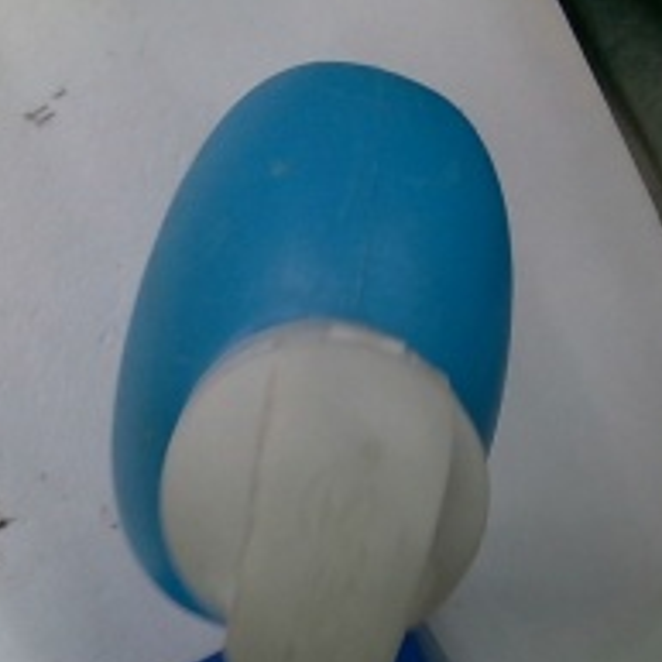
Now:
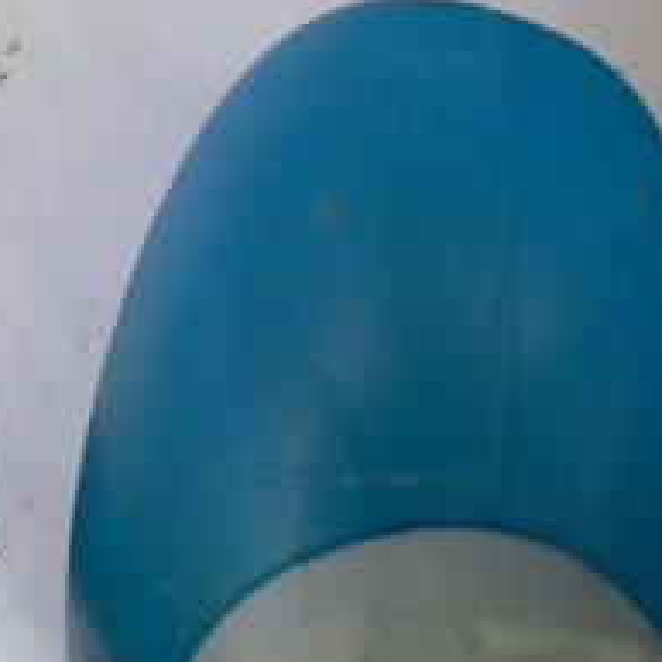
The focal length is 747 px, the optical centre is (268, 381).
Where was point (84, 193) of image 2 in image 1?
[109, 212]
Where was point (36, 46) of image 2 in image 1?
[79, 93]
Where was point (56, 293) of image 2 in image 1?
[80, 294]
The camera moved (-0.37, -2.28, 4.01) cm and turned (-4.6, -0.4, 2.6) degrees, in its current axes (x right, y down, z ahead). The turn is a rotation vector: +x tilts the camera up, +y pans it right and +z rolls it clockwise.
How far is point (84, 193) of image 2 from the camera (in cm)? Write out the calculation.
Match in image 1: (109, 212)
Lens distortion: small
With the camera's turn undone = (109, 212) rotated by (4.6, 0.4, -2.6) degrees = (102, 155)
Shift in y = 155 − 193 = -38 px
Pixels from centre = 155 − 381 = -226 px
Depth = (focal length × move down − pixels from centre × move ahead) ÷ shift = (747 × (-2.28) − (-226) × 4.01) ÷ (-38) = (-1703.16 − (-906.26)) ÷ (-38) = -796.9 ÷ (-38) = 21.0 cm
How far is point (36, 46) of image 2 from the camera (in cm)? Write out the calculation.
Match in image 1: (79, 93)
Lens distortion: small
With the camera's turn undone = (79, 93) rotated by (4.6, 0.4, -2.6) degrees = (63, 32)
Shift in x = 63 − 36 = 27 px
Pixels from centre = 63 − 268 = -205 px
Depth = (focal length × move right − pixels from centre × move ahead) ÷ shift = (747 × (-0.37) − (-205) × 4.01) ÷ 27 = (-276.39 − (-822.05)) ÷ 27 = 545.66 ÷ 27 = 20.2 cm
